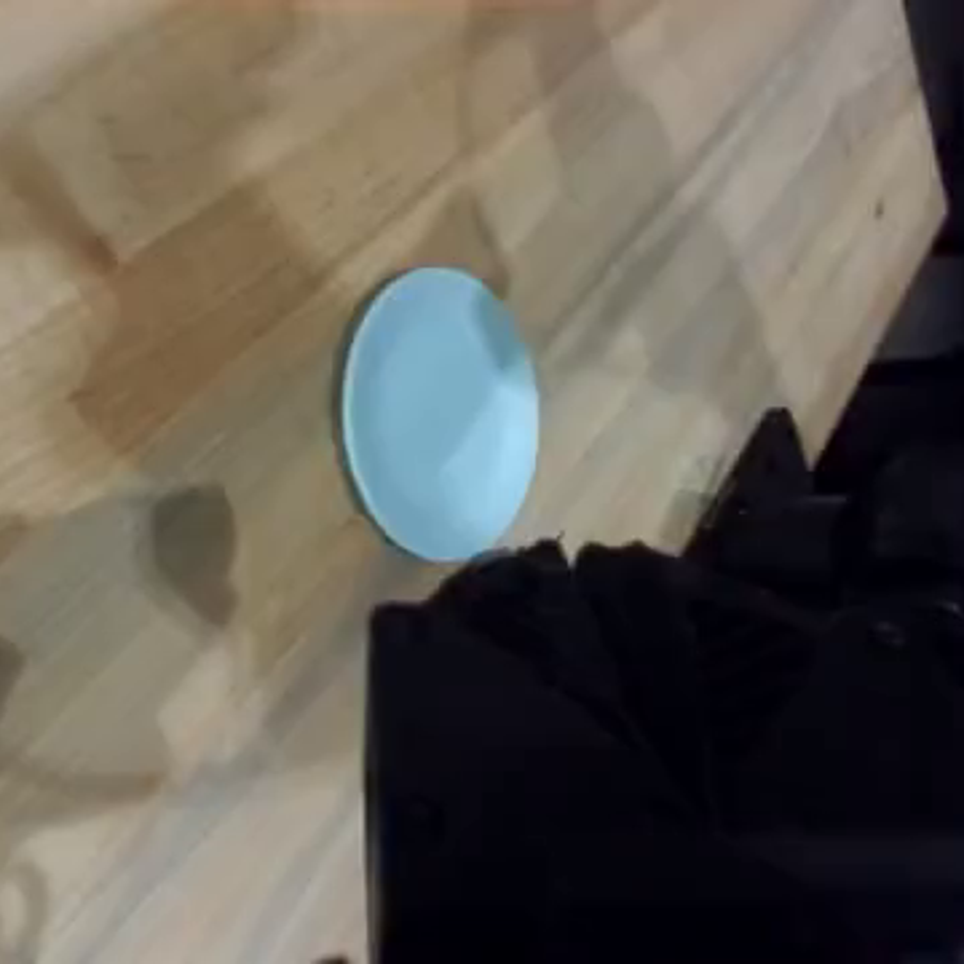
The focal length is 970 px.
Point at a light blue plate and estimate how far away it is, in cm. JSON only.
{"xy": [440, 384], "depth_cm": 38.4}
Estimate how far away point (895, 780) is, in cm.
12.9
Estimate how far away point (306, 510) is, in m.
0.34
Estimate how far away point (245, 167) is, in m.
0.33
